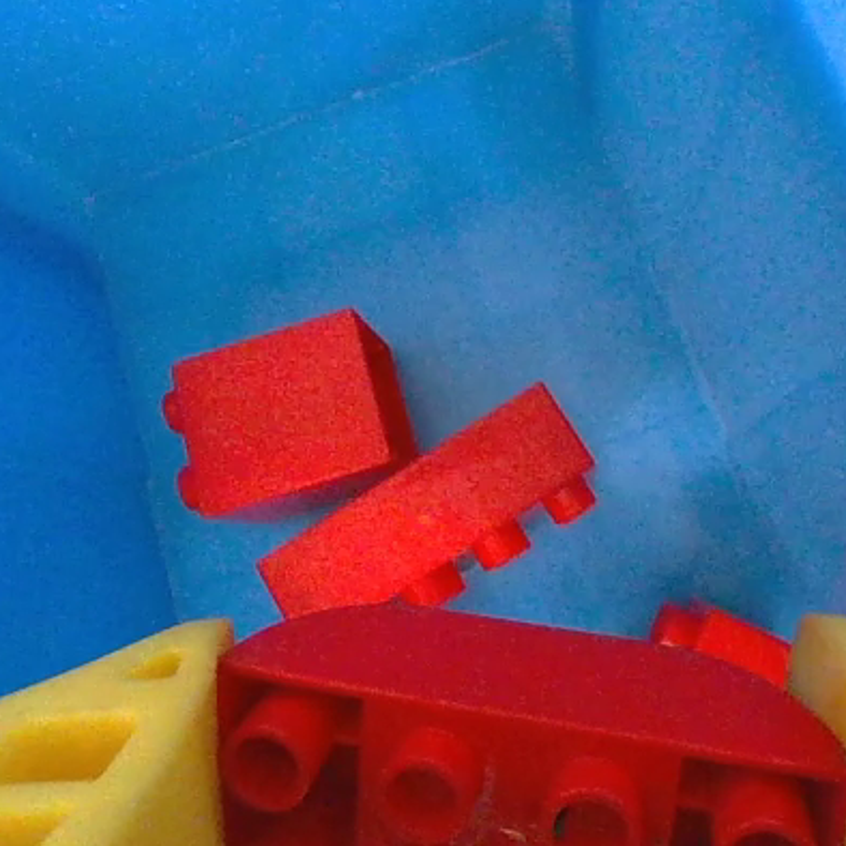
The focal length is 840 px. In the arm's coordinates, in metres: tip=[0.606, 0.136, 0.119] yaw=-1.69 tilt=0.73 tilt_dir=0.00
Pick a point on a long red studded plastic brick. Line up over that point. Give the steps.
Long red studded plastic brick: pixel (531, 696)
Where the gripper would land: (521, 670)
Error right in the picture ≈ 0.004 m
Error up in the picture ≈ 0.000 m
Picture right, in the arm's axes = (cos(yaw), sin(yaw)) = (cos(-1.69), sin(-1.69)) = (-0.119, -0.993)
Picture up, in the arm's axes = (-sin(yaw), cos(yaw)) = (0.993, -0.119)
Move = error right × picture right + error up × picture up = 0.004 × (-0.119, -0.993) + 0.000 × (0.993, -0.119) = (0.000, -0.004) m
Goal = tip + move = (0.606, 0.136) + (0.000, -0.004) = (0.606, 0.132) m
Distance to move = √(0.000² + (-0.004)²) = 0.004 m
Lined up to begin with (within 0.02 m)? 0.004 < 0.02, so yes
